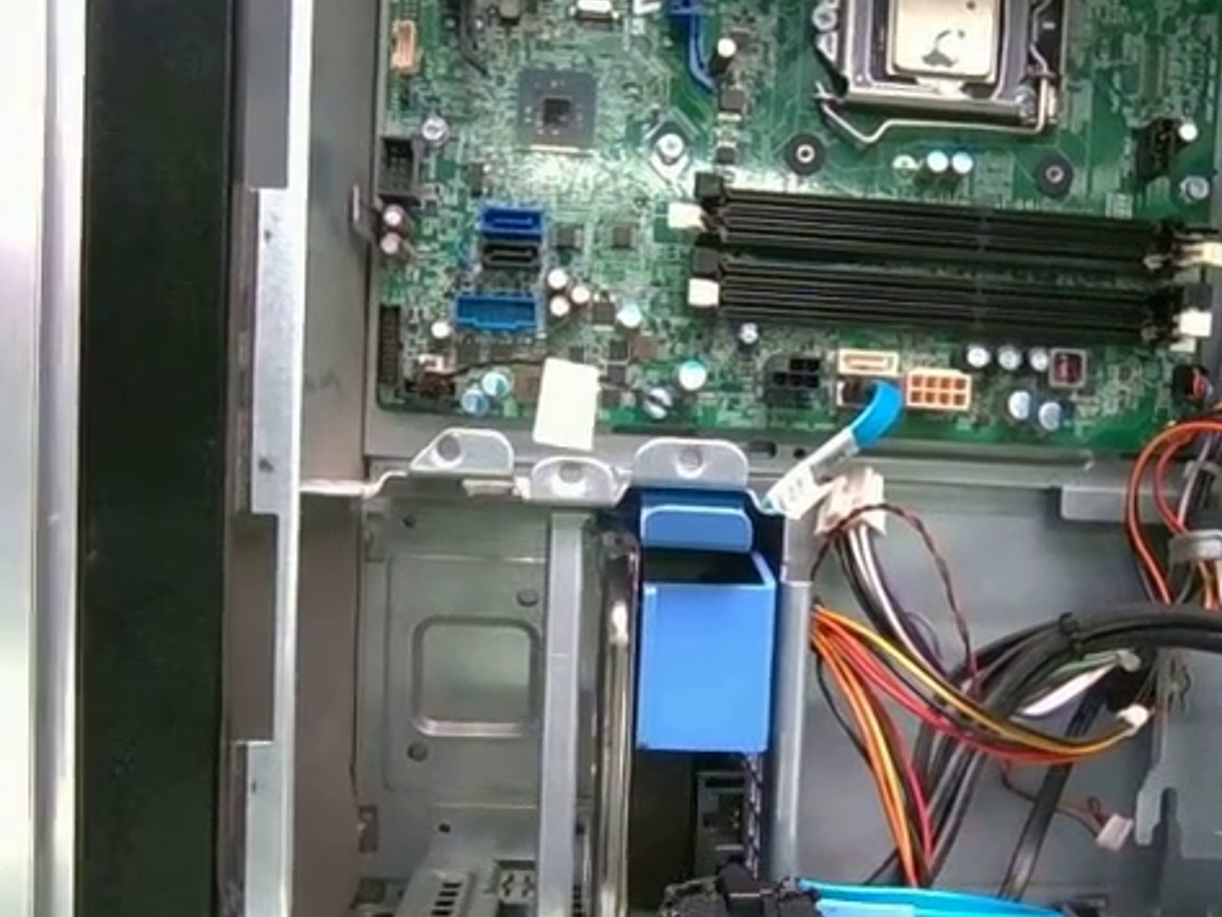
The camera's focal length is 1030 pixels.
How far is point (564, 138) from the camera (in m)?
0.291
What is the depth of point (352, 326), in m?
0.276
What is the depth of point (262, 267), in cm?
14.0
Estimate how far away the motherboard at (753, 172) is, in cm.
30.4
